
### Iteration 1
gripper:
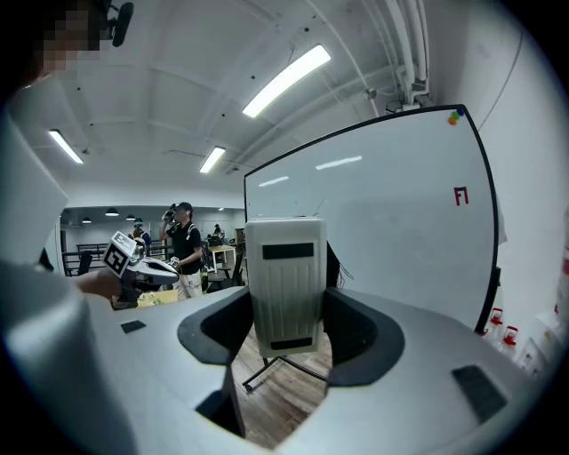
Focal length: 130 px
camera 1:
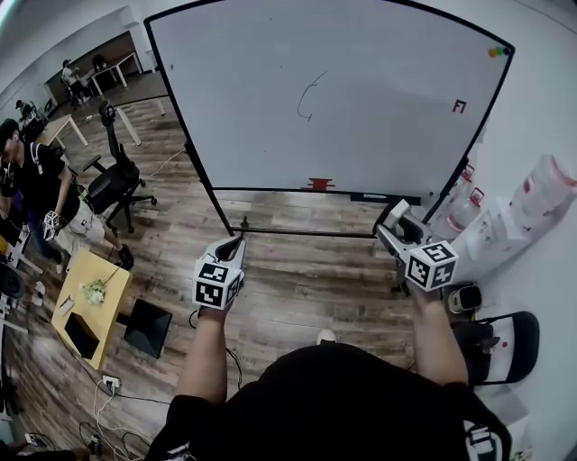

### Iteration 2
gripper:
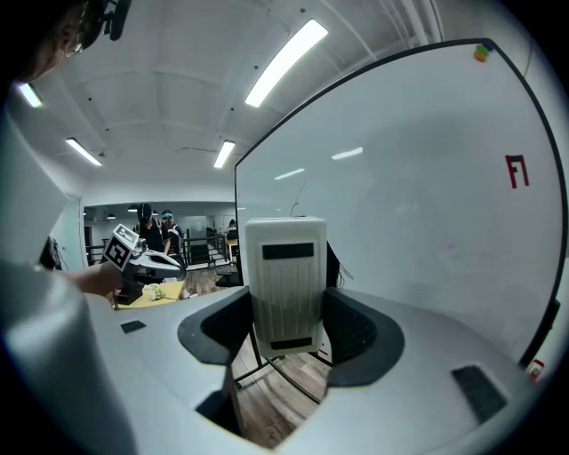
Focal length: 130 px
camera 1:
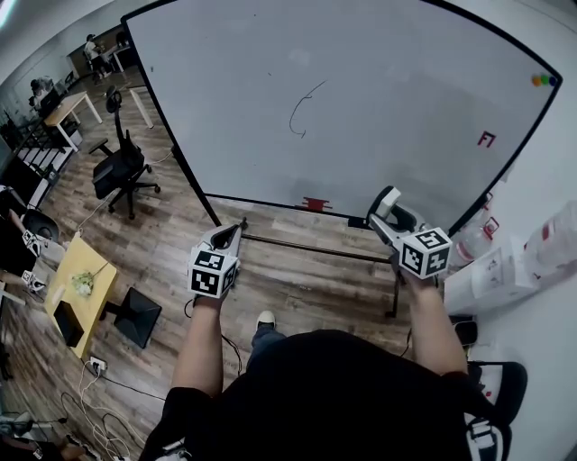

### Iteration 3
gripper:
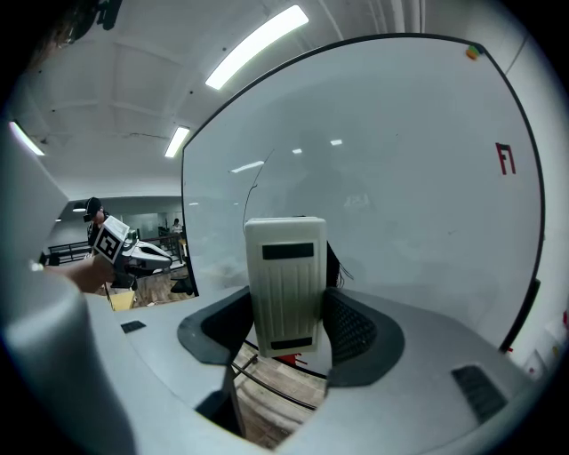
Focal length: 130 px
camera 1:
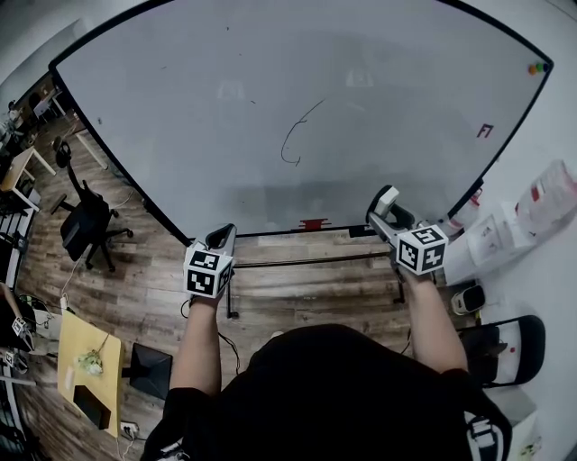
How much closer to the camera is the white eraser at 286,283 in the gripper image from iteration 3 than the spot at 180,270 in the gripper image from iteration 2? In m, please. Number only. 0.20
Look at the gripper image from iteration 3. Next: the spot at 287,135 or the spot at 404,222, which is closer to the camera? spot at 404,222
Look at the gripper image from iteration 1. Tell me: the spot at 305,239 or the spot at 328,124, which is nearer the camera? spot at 305,239
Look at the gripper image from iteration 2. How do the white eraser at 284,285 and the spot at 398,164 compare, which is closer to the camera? white eraser at 284,285
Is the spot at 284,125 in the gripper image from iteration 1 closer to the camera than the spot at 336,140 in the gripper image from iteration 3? nope
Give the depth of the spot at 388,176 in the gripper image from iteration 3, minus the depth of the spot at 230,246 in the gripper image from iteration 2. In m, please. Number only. -4.36
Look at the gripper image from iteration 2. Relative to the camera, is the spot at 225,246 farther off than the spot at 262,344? yep
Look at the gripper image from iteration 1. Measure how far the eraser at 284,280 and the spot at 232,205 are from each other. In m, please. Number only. 5.62
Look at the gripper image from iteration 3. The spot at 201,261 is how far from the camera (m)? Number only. 0.52
